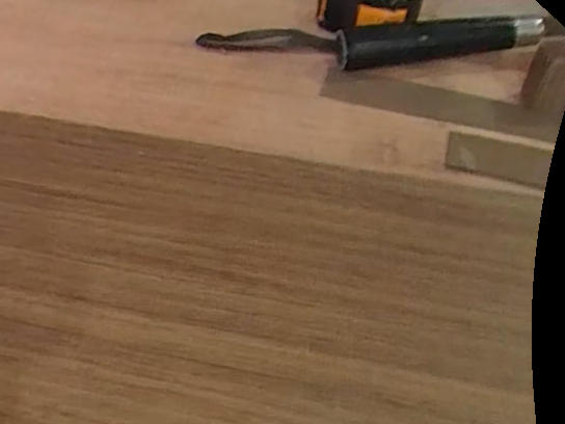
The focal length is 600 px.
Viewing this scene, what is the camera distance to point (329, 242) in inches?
9.93

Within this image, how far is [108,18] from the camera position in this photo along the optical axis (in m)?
0.39

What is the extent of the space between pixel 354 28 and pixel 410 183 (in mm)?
135

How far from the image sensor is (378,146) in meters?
0.33

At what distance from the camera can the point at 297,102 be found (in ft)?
1.15

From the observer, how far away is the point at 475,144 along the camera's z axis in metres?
0.34

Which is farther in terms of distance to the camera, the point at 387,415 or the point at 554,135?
the point at 554,135

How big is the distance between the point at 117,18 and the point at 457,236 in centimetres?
26.1

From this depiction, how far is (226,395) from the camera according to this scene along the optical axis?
0.21 metres

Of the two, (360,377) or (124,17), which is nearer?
(360,377)

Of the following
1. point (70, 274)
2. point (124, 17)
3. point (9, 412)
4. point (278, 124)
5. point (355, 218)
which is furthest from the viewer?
point (124, 17)

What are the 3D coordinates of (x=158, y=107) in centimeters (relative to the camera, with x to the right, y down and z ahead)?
(-7.0, -5.9, 33.9)

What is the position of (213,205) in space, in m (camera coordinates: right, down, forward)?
(-0.030, -0.003, 0.263)

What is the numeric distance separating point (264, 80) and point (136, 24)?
0.319 ft

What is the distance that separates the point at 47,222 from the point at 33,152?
0.05 meters

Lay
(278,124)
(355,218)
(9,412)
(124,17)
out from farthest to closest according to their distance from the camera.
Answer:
1. (124,17)
2. (278,124)
3. (355,218)
4. (9,412)

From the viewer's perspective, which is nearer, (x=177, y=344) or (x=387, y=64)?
(x=177, y=344)

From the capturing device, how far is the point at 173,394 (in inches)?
8.12

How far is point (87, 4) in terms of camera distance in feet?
1.31

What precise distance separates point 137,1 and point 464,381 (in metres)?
0.32

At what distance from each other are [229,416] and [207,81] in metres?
0.21

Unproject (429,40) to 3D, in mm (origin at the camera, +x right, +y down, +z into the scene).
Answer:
(89, -104, 363)

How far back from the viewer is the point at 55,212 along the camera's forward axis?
0.25 m
